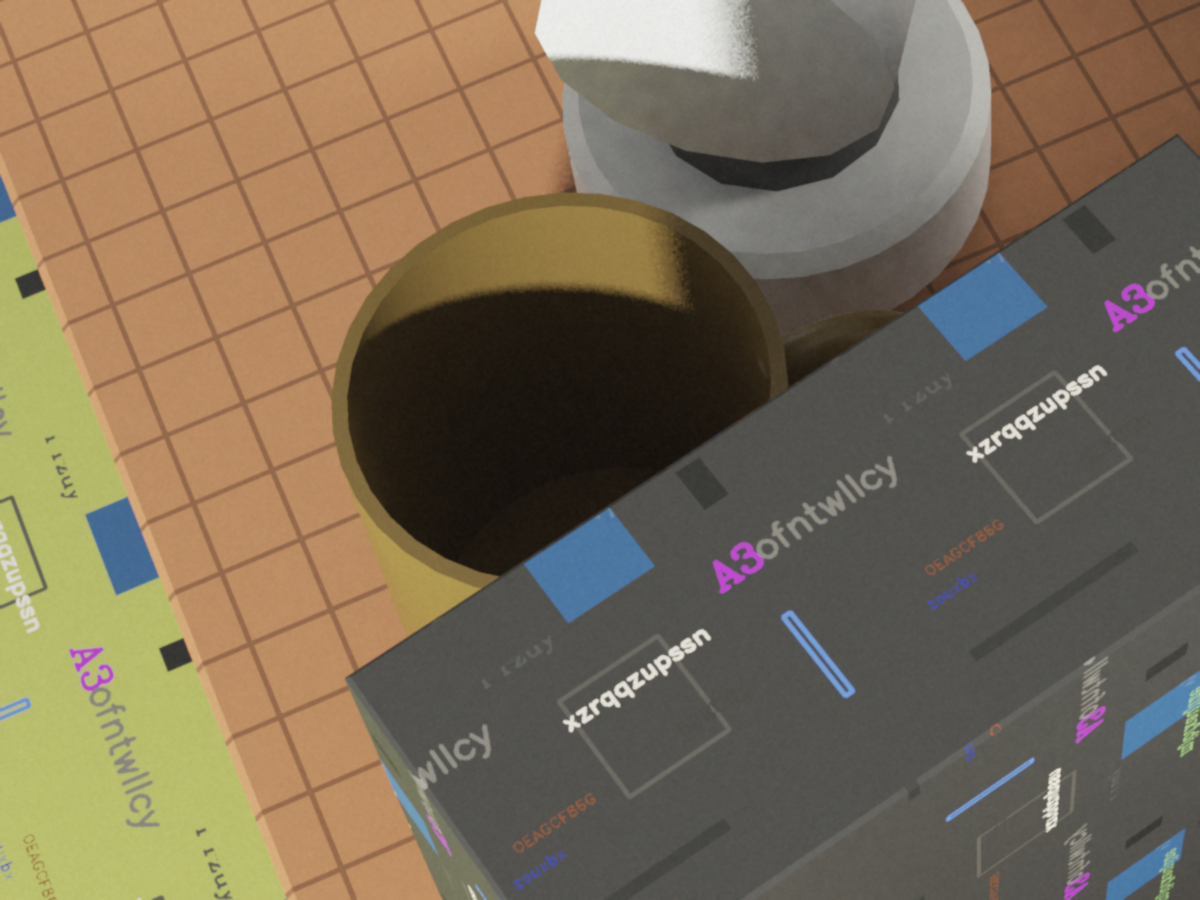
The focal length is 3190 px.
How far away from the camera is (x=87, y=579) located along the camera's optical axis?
155.5cm

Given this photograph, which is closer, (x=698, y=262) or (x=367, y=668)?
(x=367, y=668)

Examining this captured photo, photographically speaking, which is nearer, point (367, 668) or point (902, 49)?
point (367, 668)

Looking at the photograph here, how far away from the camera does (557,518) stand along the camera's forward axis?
701 mm

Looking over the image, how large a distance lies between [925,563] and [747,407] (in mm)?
191

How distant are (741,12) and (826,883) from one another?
0.222 m

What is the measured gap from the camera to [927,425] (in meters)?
0.465

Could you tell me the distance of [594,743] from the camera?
0.448m

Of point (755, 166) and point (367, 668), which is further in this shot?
point (755, 166)

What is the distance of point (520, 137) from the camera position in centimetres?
75.2

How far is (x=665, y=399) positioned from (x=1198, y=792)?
7.08 inches

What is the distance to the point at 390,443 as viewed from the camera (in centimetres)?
63.2

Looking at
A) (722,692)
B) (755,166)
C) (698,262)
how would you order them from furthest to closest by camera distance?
(755,166) > (698,262) > (722,692)

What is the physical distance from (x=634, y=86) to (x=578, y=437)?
0.273ft

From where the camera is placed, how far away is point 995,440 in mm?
463

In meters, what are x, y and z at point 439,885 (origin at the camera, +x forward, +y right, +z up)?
(0.527, -0.027, -0.072)

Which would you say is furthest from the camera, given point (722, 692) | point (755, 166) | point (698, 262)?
point (755, 166)

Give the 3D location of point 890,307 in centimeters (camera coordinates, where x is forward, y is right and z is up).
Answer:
(71.5, 6.5, 3.2)

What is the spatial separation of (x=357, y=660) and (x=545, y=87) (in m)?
0.152

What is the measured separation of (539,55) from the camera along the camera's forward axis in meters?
0.763

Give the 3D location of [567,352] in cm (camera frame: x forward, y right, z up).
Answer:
(65.8, -0.7, 2.0)

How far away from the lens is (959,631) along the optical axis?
0.450m
